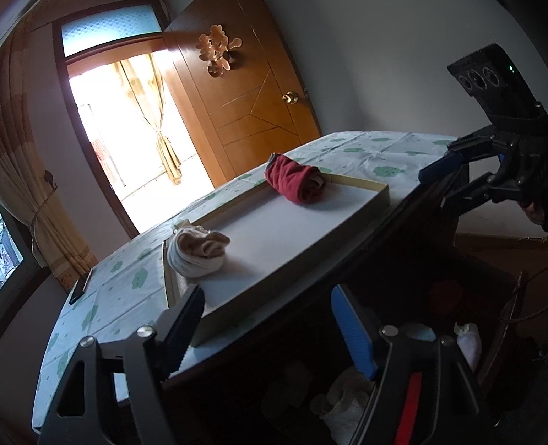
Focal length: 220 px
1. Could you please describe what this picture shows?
The picture shows a tilted view of a room in which a shallow white box holding two rolled pieces of fabric rests on a patterned surface, with black gripper parts in the foreground and another black gripper at the right.
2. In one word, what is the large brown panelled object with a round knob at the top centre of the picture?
Door
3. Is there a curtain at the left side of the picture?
Yes, there is.
4. distance from camera to the shallow white tray located at (291,237)? I need it in centimetres.
approximately 25.3 cm
